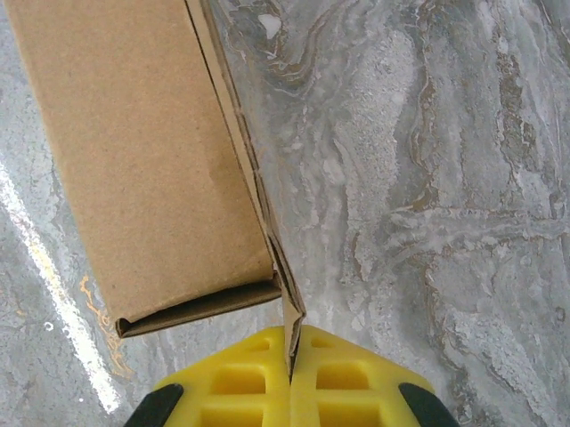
(1) Please give distance of the spot at pixel (501, 406) from the paper box at (142, 150). A rough figure will do. Say it as you would aloud.
Solution: Thirty-six centimetres.
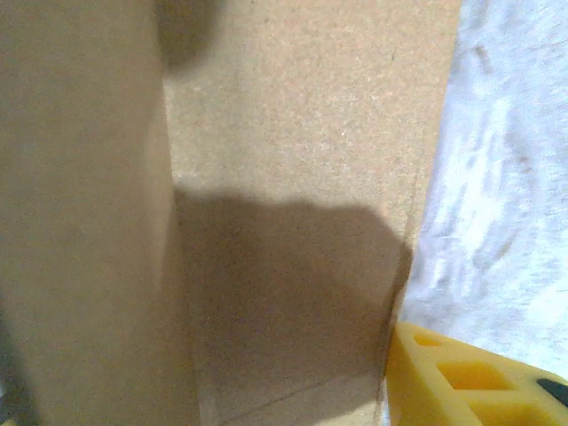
(2) Please give distance of the spot at pixel (520, 193) from the spot at pixel (446, 360). A rough figure will do. Say it as you would aloud.
Solution: Twenty-two centimetres.
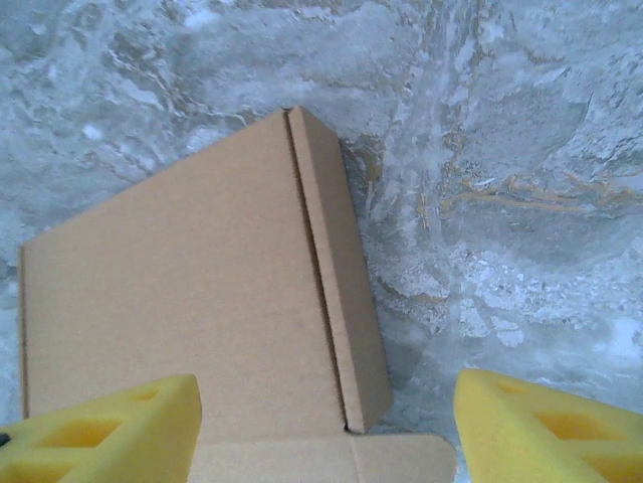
(3) Please give distance of the spot at pixel (429, 381) from the matching strip at (342, 292). A rough figure will do. Say it as you would aloud.
Solution: Seven centimetres.
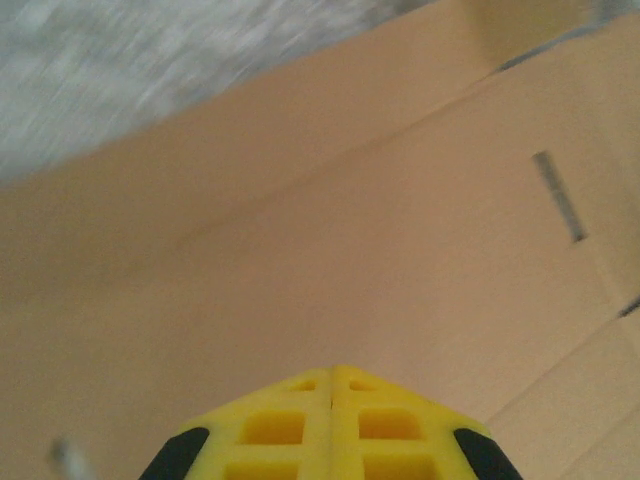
(4) Please give distance of the cardboard at (380, 250) from the spot at pixel (518, 399). A rough figure will do. Say it as you would aloud.
Solution: Eleven centimetres.
